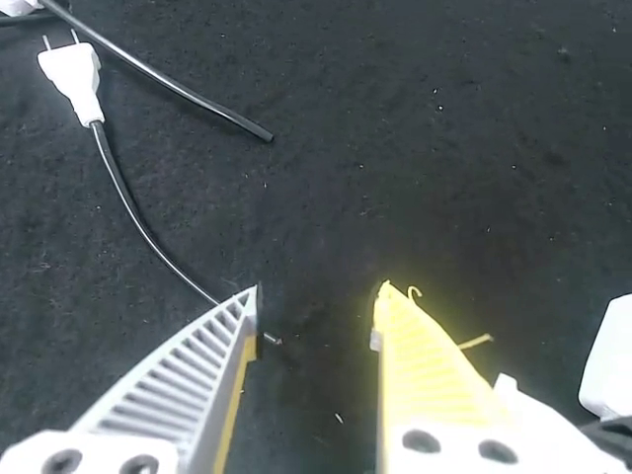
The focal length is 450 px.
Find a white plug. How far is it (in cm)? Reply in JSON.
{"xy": [71, 66], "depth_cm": 19.7}
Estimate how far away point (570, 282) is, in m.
0.189
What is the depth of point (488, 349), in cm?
17.6
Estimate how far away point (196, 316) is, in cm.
16.9
